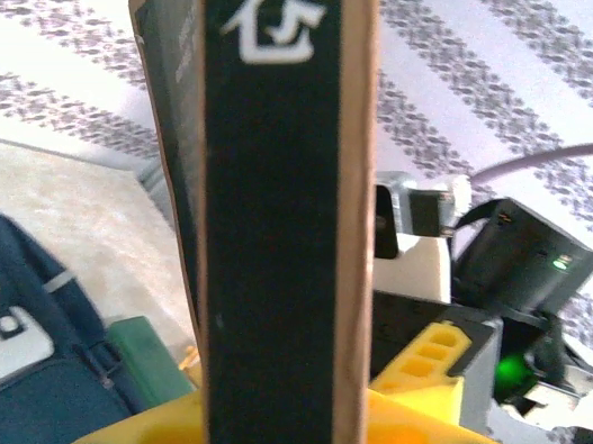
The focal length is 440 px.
As far as I can tell, the spot at pixel x=403, y=442 is 71 mm from the camera.
The straight-line distance between the spot at pixel x=501, y=361 and the spot at pixel x=281, y=5 is 305 mm.
As far as I can tell, the spot at pixel x=236, y=337 is 52 mm from the camera.
